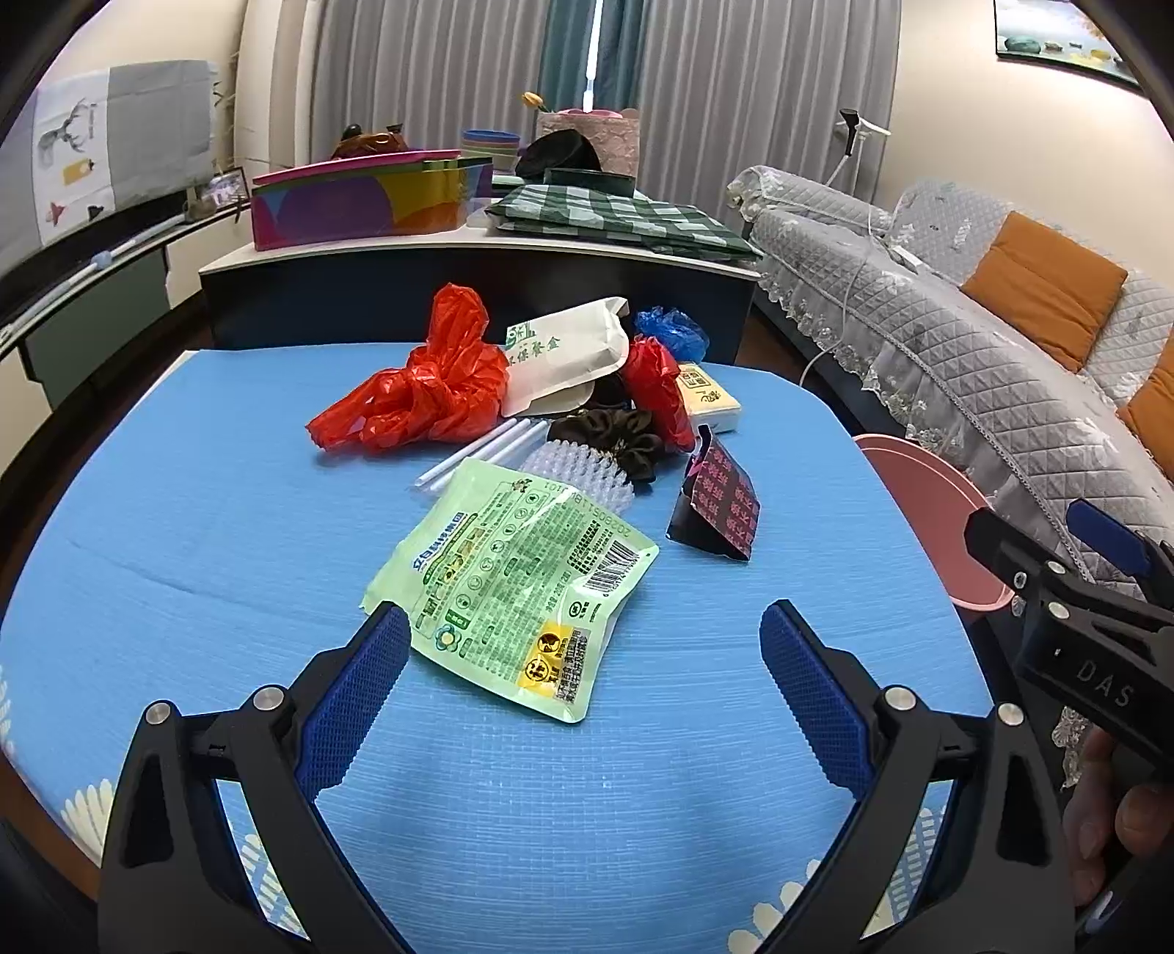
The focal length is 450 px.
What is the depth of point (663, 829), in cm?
13.4
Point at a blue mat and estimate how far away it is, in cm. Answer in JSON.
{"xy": [221, 529], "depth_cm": 20.8}
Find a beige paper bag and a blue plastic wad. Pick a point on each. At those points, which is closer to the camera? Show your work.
Beige paper bag: pixel (566, 353), depth ≈ 30.5 cm
Blue plastic wad: pixel (672, 331), depth ≈ 34.5 cm
Comparison: 30.5 < 34.5
Closer to the camera: beige paper bag
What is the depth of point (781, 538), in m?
0.261
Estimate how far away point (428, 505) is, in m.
0.249
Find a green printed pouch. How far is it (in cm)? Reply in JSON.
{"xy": [514, 580], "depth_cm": 19.0}
